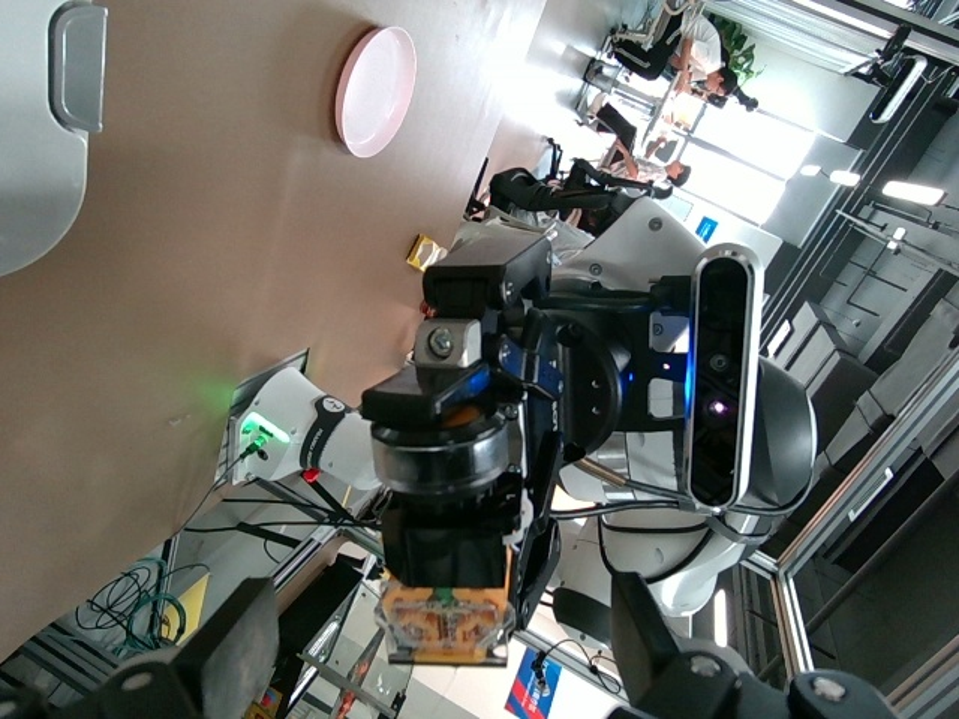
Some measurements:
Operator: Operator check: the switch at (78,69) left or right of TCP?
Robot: The side of the gripper that the switch at (78,69) is on is the left.
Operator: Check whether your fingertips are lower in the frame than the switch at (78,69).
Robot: Yes.
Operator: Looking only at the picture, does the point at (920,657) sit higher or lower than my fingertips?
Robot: In the picture, the point at (920,657) appears lower than the fingertips.
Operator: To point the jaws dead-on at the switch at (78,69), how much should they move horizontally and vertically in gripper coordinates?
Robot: To line the gripper up with the switch at (78,69) in its own frame, it should move 8 inches to the left and 8 inches up.
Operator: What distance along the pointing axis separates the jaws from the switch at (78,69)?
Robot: The along-axis distance from the fingertips to the switch at (78,69) works out to 6 inches.
